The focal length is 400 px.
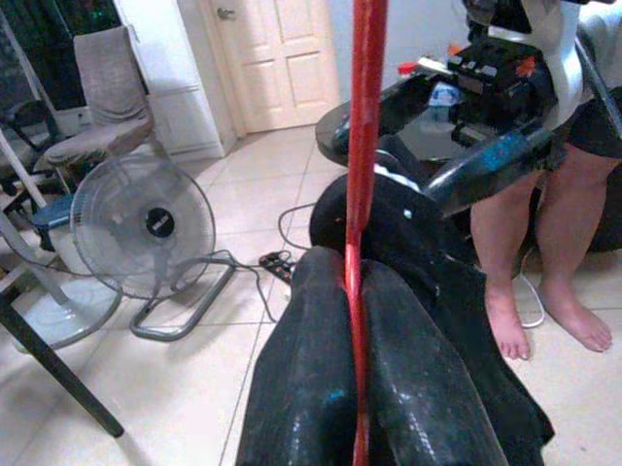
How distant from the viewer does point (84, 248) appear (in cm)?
103.9

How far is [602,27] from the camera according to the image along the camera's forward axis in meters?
0.189

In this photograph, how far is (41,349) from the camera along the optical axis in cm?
80.7

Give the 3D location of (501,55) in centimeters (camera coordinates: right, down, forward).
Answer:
(8.7, -8.1, 17.8)

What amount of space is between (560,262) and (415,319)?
3.773 feet

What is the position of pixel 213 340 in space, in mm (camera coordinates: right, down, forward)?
(-284, 309, 1151)

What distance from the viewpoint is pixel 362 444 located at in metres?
0.060

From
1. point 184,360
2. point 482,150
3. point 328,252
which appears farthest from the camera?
point 184,360

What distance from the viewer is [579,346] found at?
964mm

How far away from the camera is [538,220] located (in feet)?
3.316

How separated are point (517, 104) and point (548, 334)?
3.362 ft

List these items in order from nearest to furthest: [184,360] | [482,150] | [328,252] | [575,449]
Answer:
[328,252] → [482,150] → [575,449] → [184,360]

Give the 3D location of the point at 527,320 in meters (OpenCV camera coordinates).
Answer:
(0.580, 0.233, 1.053)

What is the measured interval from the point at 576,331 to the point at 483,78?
1.046 m

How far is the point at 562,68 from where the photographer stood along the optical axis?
0.173 meters

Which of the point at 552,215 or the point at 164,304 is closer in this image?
the point at 552,215

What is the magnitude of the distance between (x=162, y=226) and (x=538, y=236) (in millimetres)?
1031

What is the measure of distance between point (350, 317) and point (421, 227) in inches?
1.87

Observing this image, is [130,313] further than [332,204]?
Yes

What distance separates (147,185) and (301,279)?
3.940ft

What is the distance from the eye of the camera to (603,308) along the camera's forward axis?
1036 mm

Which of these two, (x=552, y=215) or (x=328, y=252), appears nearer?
(x=328, y=252)

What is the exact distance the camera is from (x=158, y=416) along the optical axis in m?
0.986
